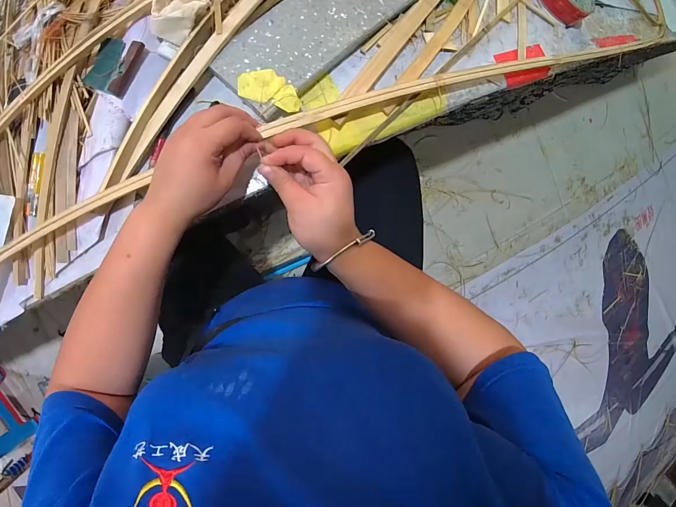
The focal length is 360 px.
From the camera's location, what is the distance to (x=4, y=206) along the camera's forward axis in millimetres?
297

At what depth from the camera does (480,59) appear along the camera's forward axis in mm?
406

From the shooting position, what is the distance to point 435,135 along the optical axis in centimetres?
112.6

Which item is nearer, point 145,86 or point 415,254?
point 145,86

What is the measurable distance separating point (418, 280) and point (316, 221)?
0.366 feet

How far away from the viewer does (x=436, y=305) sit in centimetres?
32.3

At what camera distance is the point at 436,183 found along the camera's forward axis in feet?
3.761

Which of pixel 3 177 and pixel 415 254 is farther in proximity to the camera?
pixel 415 254

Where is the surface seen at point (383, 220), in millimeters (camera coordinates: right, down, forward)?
(82, -59, 631)

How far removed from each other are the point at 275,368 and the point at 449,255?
102.1 centimetres

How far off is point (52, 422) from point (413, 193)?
625 mm

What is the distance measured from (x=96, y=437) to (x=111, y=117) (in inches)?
13.23

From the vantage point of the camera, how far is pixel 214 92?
0.365 m

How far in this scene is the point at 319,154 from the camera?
1.033 feet

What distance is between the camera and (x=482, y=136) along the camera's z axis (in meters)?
1.141

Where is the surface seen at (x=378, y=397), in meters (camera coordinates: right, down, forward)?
(0.030, 0.094, 0.221)

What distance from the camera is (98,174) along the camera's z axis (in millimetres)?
332

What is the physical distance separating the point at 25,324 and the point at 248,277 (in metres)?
1.143

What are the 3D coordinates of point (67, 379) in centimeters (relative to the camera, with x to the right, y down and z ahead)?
(-23.7, 11.8, 23.5)

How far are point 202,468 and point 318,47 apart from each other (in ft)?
1.341
